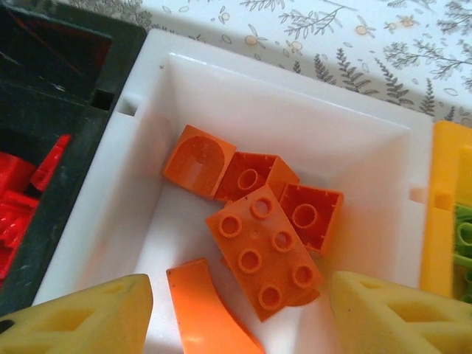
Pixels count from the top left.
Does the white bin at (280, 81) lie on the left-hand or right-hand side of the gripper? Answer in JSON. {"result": "right"}
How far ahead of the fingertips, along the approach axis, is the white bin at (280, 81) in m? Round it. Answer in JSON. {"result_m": 0.05}
